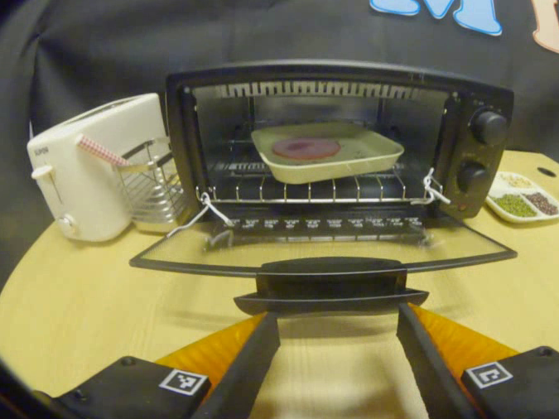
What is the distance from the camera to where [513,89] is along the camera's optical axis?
1.371ft

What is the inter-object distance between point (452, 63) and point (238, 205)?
1.932 feet

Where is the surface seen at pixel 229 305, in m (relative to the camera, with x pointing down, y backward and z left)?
(0.102, -0.233, 0.050)

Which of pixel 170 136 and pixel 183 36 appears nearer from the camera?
pixel 170 136

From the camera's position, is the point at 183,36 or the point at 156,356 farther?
the point at 183,36

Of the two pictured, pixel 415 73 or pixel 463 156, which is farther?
pixel 463 156

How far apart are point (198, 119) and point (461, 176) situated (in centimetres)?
29.9

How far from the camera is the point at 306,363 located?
0.170 metres

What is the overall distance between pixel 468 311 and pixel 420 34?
60.9cm

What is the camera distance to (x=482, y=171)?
229 mm

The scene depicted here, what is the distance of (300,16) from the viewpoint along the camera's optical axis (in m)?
0.411

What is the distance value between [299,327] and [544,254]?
1.046 ft

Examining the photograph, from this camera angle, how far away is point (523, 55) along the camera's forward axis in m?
0.350

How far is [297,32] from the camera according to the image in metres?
0.436

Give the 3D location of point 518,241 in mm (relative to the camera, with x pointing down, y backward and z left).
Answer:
(54, -237, -305)

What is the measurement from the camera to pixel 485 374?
0.050 meters

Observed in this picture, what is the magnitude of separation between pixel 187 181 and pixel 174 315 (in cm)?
16.7

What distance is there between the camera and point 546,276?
0.176 m

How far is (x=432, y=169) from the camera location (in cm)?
25.7

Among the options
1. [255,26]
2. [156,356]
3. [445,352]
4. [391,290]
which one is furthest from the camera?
[255,26]

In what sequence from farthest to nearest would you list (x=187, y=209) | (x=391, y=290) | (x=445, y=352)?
(x=187, y=209) > (x=391, y=290) > (x=445, y=352)

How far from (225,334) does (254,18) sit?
599mm

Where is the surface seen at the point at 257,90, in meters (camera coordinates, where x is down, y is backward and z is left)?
(-0.126, -0.227, 0.025)
